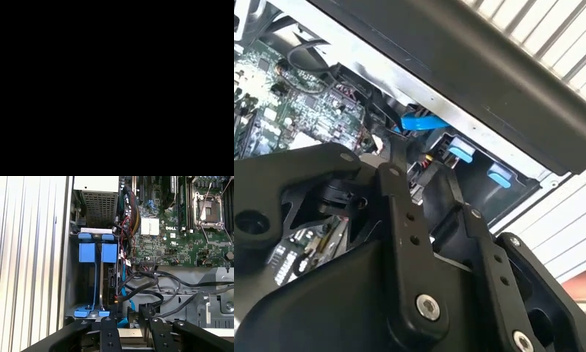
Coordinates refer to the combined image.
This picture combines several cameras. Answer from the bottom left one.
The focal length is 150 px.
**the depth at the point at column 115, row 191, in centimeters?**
~20.1 centimeters

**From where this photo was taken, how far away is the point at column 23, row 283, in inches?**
~12.8 inches

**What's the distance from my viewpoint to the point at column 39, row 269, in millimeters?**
~333 millimeters

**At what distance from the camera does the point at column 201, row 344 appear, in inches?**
~3.5 inches

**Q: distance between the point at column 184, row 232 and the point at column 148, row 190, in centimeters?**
~13.8 centimeters

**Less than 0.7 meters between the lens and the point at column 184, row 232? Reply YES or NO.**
YES

